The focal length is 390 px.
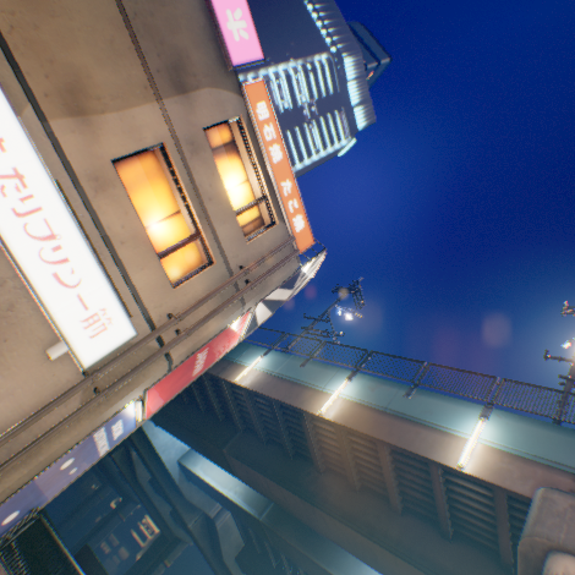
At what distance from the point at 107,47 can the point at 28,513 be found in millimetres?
12243

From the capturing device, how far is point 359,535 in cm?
1414

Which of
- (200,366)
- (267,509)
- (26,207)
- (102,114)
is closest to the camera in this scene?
(26,207)

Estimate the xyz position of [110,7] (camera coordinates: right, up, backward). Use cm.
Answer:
(-430, 678, -919)

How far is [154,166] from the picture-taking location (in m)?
10.9

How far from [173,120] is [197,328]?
5830mm

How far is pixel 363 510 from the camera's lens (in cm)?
1462

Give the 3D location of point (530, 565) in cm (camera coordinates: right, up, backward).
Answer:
(524, -601, -879)

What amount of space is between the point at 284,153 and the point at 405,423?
9.98 metres

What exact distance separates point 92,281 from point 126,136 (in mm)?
3774

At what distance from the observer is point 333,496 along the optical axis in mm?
15508

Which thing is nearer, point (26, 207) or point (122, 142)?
point (26, 207)

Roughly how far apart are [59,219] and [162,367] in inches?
185

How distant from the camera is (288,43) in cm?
5139

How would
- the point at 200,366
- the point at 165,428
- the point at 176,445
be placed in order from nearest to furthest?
the point at 200,366
the point at 165,428
the point at 176,445

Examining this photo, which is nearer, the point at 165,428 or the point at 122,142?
the point at 122,142

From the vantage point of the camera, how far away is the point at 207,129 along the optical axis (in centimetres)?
1150

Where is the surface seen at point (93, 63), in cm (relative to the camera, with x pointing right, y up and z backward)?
(-461, 533, -901)

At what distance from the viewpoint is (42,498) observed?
10540mm

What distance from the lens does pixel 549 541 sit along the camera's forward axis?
834 centimetres

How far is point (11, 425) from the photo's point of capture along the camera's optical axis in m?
8.41

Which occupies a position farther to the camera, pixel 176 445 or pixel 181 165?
pixel 176 445

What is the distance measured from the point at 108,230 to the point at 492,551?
14472mm
